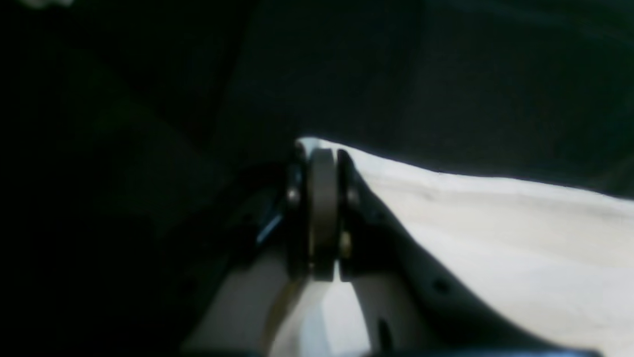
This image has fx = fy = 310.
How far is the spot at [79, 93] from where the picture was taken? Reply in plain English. It's about 16.0 centimetres away.
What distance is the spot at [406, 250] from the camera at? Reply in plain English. The spot at [406, 250] sits about 7.1 centimetres away.
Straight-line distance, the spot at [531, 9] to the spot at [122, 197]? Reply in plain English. 26.8 centimetres or so.
